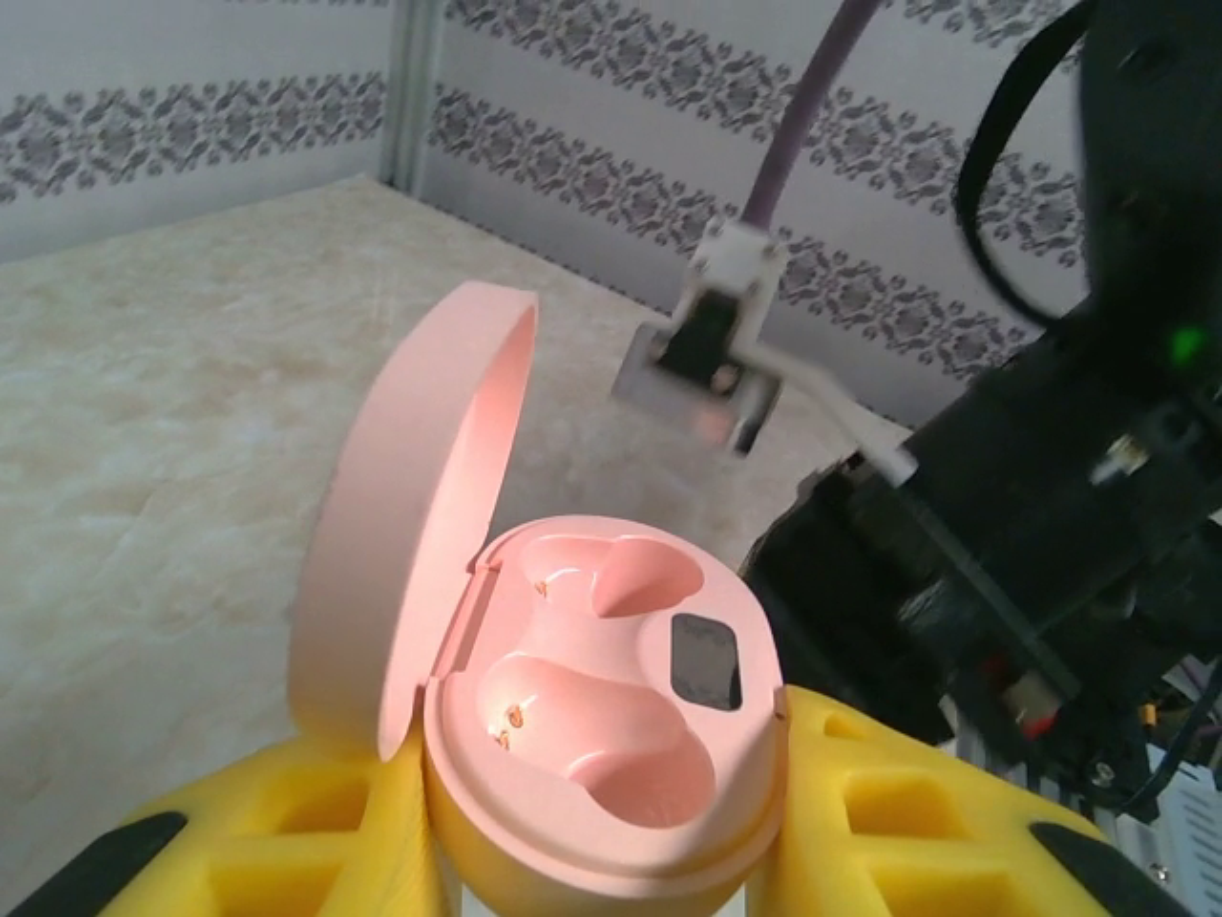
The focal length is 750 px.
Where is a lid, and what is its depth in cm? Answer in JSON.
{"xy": [409, 505], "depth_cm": 5.8}
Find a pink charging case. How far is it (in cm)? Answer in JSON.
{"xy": [676, 768], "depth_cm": 7.8}
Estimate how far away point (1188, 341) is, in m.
0.137
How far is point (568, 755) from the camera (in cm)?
8.1
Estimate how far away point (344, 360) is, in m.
0.551
